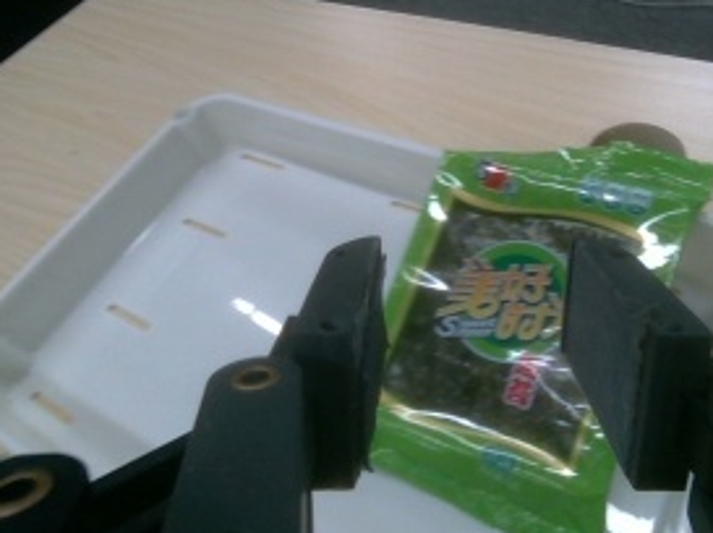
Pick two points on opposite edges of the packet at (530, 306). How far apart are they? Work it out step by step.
True size ≈ 15.4 cm
Edge pixels: (468, 511), (579, 149)
Apparent size = √((579 − 468)² + (511 − 149)²) = 379 px
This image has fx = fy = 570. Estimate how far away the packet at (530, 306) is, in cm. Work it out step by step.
Depth = focal length × true size ÷ apparent size = 570 × 15.4 ÷ 379 = 23.2 cm
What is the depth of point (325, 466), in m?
0.073
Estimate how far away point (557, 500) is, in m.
0.201
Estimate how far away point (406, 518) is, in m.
0.221
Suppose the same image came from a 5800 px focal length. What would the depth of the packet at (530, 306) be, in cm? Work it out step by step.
Depth = focal length × true size ÷ apparent size = 5800 × 15.4 ÷ 379 = 235.7 cm
